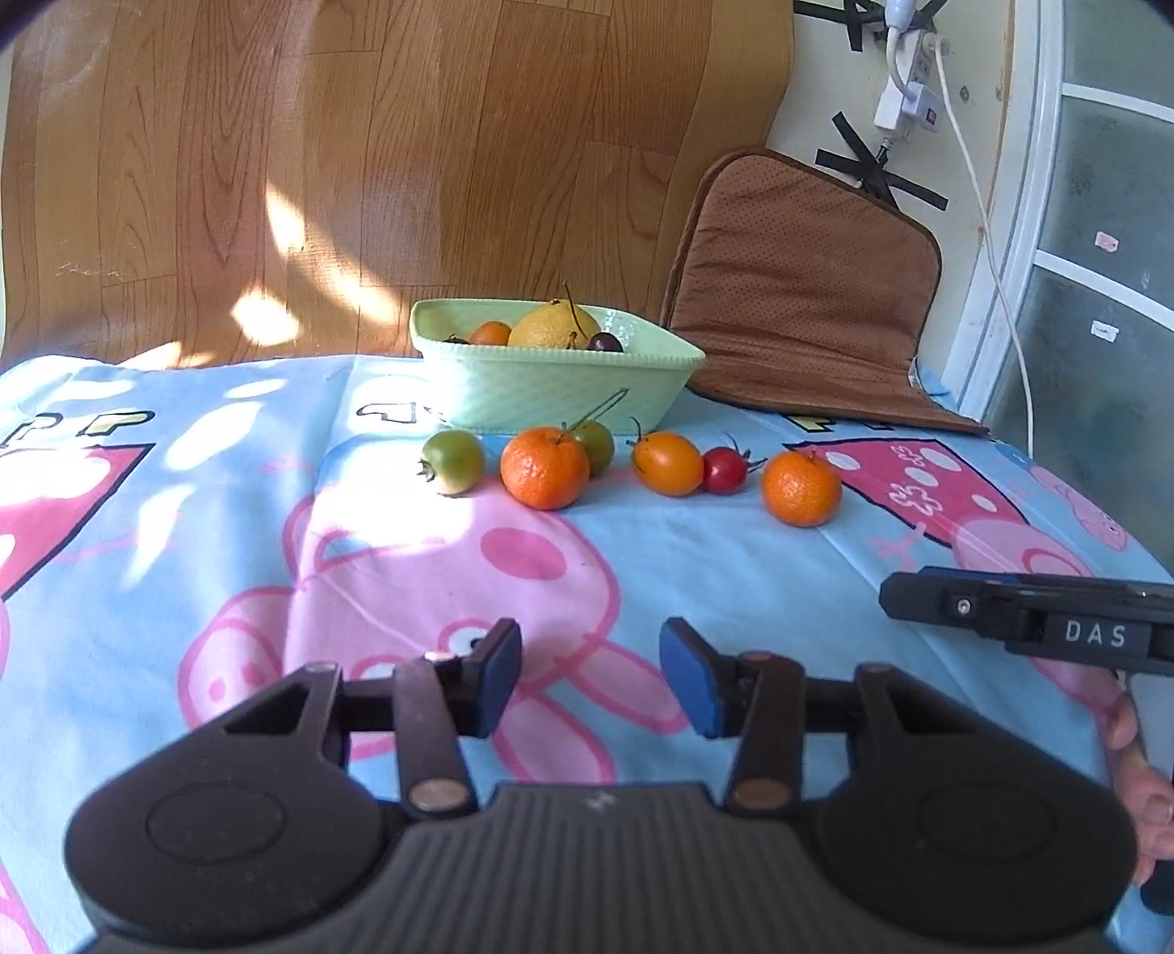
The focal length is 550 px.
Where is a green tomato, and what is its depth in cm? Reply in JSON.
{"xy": [454, 461], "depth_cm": 23.3}
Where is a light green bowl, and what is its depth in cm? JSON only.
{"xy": [557, 381], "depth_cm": 28.9}
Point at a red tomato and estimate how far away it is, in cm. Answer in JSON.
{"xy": [724, 469], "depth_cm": 27.5}
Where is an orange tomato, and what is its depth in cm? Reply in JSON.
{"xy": [665, 461], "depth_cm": 26.3}
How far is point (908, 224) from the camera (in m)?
0.52
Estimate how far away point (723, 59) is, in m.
0.36
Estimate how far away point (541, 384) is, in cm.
28.8
